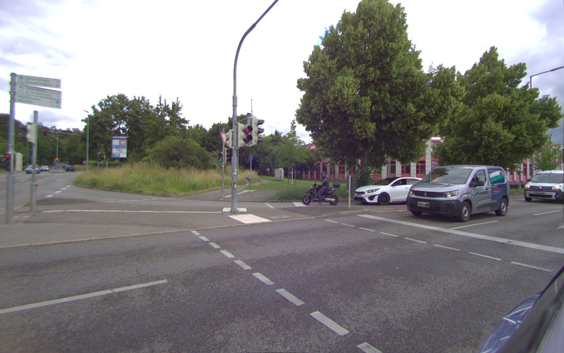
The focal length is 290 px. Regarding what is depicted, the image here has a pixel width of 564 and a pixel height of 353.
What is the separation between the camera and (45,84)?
26.7 feet

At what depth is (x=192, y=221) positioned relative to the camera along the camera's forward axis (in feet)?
27.2

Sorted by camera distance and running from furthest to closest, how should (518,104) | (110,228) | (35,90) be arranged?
1. (518,104)
2. (35,90)
3. (110,228)

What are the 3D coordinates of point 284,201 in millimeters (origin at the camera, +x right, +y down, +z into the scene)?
(325, 1495, 15819)

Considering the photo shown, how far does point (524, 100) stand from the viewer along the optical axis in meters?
23.6

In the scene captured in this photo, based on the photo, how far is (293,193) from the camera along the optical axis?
56.7ft

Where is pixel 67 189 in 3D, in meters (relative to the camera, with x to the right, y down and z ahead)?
(-14.24, 1.08, 19.70)

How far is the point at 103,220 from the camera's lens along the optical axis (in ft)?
27.3

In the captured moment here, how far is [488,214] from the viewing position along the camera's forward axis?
33.9 feet

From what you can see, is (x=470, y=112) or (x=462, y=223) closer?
(x=462, y=223)

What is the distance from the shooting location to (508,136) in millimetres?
21691

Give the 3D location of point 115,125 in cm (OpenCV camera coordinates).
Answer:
(-2255, -639, 4033)

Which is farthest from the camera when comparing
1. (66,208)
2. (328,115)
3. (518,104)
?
(518,104)

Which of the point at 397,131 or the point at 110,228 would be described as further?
the point at 397,131

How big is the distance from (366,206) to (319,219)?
15.2 ft

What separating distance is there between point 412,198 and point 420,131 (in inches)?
325

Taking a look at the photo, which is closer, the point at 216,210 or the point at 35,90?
the point at 35,90

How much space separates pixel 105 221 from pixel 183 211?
96.3 inches

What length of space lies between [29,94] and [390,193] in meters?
14.3

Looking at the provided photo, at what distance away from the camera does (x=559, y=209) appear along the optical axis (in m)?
12.3

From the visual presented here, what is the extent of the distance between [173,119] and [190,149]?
8.89 meters

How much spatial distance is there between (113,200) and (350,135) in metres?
13.9

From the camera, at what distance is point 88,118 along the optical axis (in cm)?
3775
